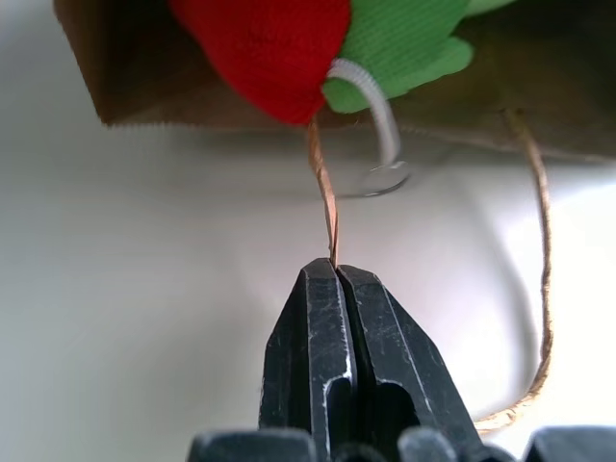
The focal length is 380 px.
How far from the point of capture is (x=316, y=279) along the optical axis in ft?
0.25

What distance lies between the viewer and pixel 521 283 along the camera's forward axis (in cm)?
12.3

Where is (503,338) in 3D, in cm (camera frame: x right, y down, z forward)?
(6.2, 3.3, 11.5)

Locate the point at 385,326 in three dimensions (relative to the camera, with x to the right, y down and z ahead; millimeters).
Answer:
(15, 17, 67)

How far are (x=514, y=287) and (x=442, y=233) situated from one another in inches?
1.12

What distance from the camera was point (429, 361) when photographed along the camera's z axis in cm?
6.3

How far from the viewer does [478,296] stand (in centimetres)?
12.1

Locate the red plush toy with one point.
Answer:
(265, 47)

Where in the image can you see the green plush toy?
(403, 43)

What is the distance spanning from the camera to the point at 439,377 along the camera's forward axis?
0.199 feet

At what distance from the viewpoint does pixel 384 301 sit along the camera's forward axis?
73 mm

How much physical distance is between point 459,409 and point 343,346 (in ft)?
0.07

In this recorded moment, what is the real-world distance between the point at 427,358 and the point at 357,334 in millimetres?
12

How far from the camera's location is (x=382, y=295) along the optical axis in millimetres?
74

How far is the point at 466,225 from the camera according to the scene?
132mm
